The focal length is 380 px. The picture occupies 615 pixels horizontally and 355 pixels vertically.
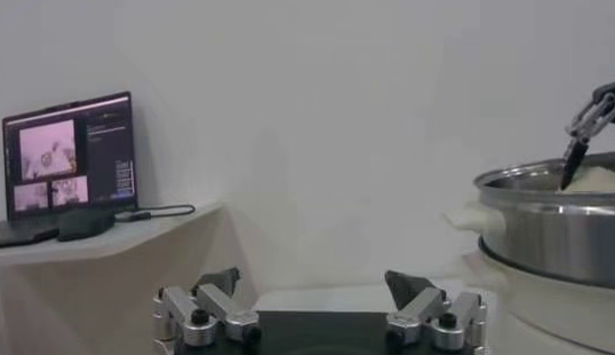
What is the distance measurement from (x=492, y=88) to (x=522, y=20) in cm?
12.4

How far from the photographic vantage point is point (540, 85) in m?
0.66

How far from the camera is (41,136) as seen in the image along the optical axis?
2.780ft

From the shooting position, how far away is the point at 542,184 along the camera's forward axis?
0.48 metres

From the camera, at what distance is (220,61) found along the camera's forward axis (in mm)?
784

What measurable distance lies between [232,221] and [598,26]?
747 millimetres

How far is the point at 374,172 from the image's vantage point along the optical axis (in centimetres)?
73.3

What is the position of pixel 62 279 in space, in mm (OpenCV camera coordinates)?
(-609, 253, 907)

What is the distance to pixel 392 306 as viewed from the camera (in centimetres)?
63.7

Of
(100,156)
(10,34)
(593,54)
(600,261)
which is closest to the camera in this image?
(600,261)

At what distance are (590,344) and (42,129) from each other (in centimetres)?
103.0

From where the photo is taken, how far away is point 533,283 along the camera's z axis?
1.092 feet

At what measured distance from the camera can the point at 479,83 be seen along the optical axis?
681 mm

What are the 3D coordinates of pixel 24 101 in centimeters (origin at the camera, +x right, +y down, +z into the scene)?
(-69.0, -18.5, 89.3)

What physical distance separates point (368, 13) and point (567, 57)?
0.35 meters

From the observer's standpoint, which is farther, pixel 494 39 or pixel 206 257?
pixel 206 257

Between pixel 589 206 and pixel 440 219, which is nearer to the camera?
pixel 589 206

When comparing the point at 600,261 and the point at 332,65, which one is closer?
the point at 600,261

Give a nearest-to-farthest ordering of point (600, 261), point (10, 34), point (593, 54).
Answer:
point (600, 261) < point (593, 54) < point (10, 34)

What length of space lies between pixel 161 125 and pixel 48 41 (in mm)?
358

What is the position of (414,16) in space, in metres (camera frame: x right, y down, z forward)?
(0.196, -0.295, 0.699)

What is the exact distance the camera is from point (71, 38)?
85.5cm

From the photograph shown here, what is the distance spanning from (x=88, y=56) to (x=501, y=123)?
88.4cm
